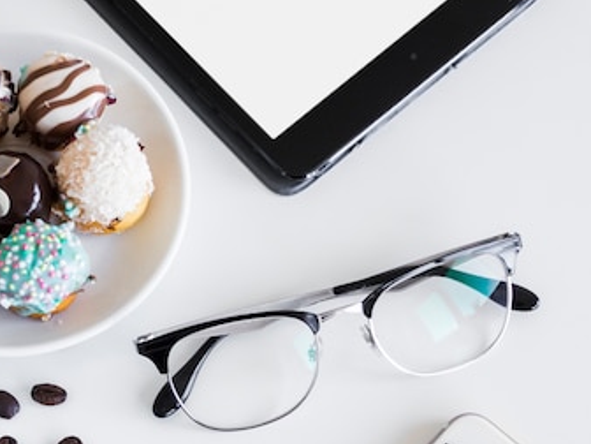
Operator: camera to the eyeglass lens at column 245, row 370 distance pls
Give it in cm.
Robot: 73.5 cm
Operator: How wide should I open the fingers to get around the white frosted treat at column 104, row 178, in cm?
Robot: 3.7 cm
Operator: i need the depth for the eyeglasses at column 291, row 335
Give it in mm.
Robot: 734 mm
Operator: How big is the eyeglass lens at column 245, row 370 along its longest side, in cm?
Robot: 5.4 cm
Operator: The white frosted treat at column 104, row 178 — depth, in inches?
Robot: 27.0 in
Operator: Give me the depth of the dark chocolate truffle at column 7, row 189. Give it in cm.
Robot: 68.9 cm
